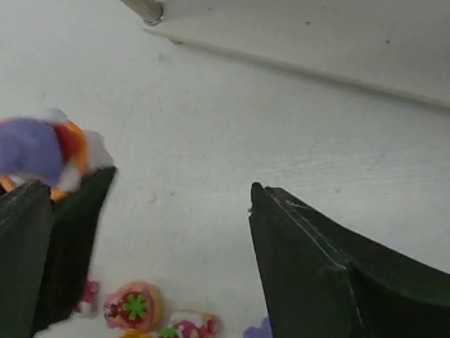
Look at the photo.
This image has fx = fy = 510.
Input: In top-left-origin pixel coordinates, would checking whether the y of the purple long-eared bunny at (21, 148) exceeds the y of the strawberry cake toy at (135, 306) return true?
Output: No.
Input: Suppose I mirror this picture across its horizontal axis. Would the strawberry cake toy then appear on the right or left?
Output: Left.
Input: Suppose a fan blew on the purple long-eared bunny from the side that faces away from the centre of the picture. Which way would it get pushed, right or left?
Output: Right.
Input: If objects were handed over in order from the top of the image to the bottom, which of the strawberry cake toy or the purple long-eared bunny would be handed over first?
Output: The purple long-eared bunny.
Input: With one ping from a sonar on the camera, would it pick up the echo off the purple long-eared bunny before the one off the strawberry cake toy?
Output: Yes.
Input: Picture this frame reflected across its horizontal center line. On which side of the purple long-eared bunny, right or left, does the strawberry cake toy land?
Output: Right.
